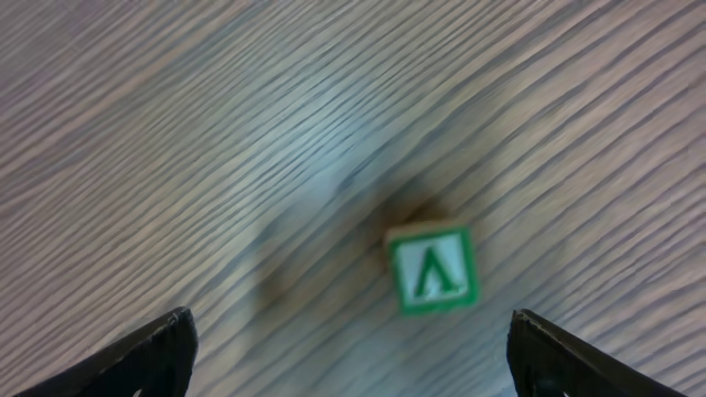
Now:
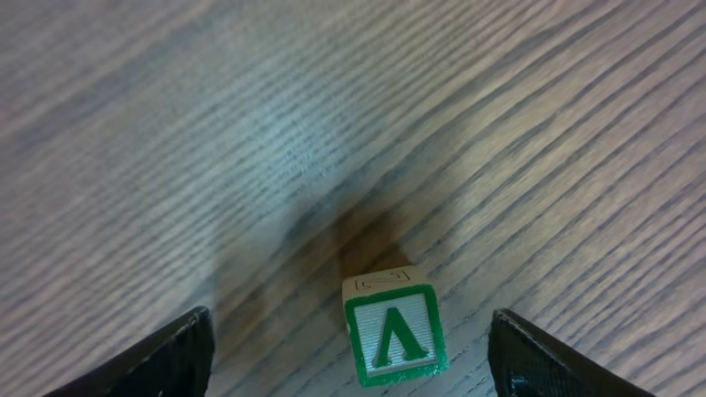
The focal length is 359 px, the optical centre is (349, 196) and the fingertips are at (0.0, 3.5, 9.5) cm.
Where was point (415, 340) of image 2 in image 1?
[451, 276]
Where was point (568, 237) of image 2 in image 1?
[599, 195]
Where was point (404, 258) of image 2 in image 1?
[442, 211]
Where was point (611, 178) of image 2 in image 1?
[647, 138]
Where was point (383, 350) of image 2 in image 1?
[422, 282]
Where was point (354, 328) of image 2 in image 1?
[398, 263]
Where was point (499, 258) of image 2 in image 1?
[529, 214]
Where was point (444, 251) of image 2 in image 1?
[478, 206]
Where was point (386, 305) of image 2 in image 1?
[426, 246]
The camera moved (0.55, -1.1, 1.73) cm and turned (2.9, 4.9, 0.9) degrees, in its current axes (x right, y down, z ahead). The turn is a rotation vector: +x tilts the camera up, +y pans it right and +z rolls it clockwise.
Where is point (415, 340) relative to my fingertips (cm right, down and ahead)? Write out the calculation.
In image 1: (451, 276)
Lens distortion: small
Corrected for the turn = (451, 276) rotated by (-2.9, -4.9, -0.9) degrees = (421, 292)
Disparity in y = 292 - 340 = -48 px
Pixels from centre = 292 - 196 = 96 px
Depth = (focal length * move down - pixels from centre * move ahead) / disparity = (359 * (-1.1) - 96 * 1.73) / (-48) = (-394.9 - 166.08) / (-48) = -560.98 / (-48) = 11.7 cm
Right of the camera = (x - centre x) * depth / focal length = (415 - 349) * 11.7 / 359 = 2.2 cm
Down from the camera = (y - centre y) * depth / focal length = (340 - 196) * 11.7 / 359 = 4.7 cm
From the fingertips = (right, down, depth) - fingertips = (2.2, 4.7, 11.7) - (0.0, 3.5, 9.5) = (2.2, 1.2, 2.2) cm
Between the fingers? no
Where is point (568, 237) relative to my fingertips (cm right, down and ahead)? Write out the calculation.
In image 1: (599, 195)
Lens distortion: small
Corrected for the turn = (599, 195) rotated by (-2.9, -4.9, -0.9) degrees = (556, 209)
Disparity in y = 209 - 237 = -28 px
Pixels from centre = 209 - 196 = 13 px
Depth = (focal length * move down - pixels from centre * move ahead) / disparity = (359 * (-1.1) - 13 * 1.73) / (-28) = (-394.9 - 22.49) / (-28) = -417.39 / (-28) = 14.9 cm
Right of the camera = (x - centre x) * depth / focal length = (568 - 349) * 14.9 / 359 = 9.1 cm
Down from the camera = (y - centre y) * depth / focal length = (237 - 196) * 14.9 / 359 = 1.7 cm
From the fingertips = (right, down, depth) - fingertips = (9.1, 1.7, 14.9) - (0.0, 3.5, 9.5) = (9.1, -1.8, 5.4) cm
Between the fingers? no
